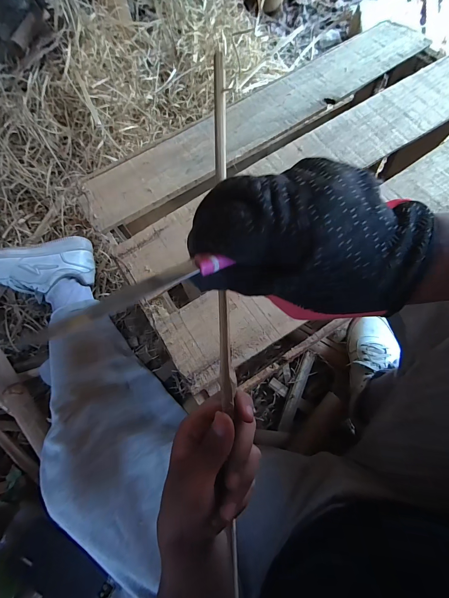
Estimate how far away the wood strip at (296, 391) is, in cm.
62.7
